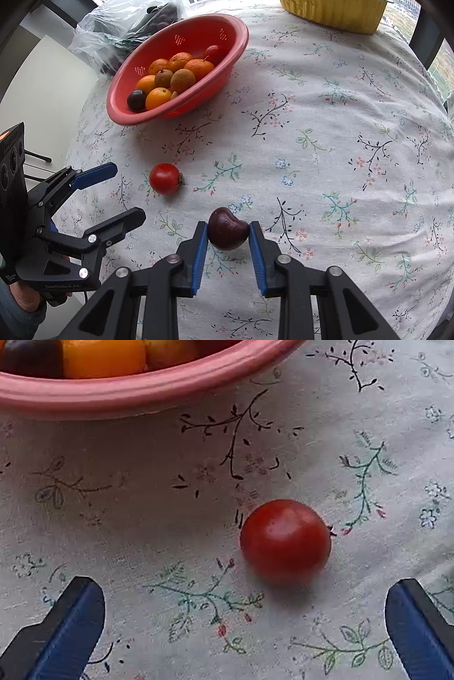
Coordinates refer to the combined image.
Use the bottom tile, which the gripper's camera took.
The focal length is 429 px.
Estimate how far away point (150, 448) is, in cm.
17.3
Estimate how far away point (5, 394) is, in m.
0.108
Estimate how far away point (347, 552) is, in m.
0.169
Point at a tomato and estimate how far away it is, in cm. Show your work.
Pixel: (285, 540)
Edges: (253, 511), (316, 574)
Apparent span = sqrt((316 - 253)^2 + (574 - 511)^2) = 89 px
Actual span: about 3.2 cm
Depth = focal length * actual span / apparent span = 429 * 3.2 / 89 = 15.4 cm
